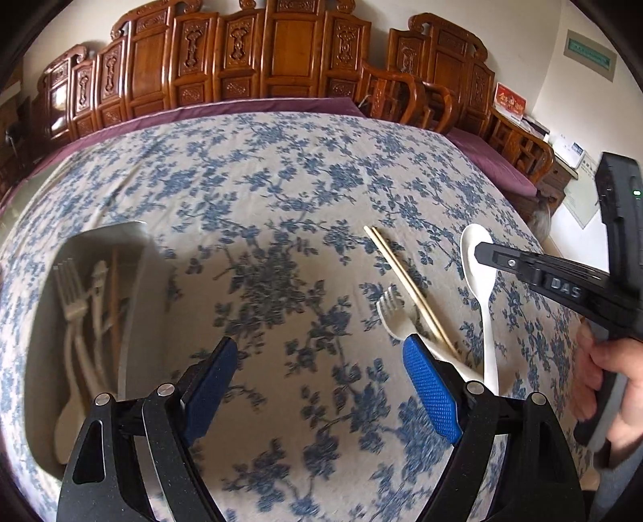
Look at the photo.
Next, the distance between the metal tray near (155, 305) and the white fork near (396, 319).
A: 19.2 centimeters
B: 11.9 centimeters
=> A: 19.2 centimeters
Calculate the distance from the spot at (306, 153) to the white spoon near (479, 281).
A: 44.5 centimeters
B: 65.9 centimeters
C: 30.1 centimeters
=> C: 30.1 centimeters
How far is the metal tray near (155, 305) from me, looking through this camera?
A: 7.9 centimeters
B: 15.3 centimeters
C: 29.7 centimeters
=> B: 15.3 centimeters
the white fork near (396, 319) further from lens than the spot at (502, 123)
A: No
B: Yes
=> A: No
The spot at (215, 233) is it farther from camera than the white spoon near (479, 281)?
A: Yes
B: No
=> A: Yes
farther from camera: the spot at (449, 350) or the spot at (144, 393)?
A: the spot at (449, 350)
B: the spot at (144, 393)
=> A: the spot at (449, 350)
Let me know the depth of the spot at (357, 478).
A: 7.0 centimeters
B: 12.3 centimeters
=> B: 12.3 centimeters
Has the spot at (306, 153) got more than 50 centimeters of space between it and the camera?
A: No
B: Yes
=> A: No
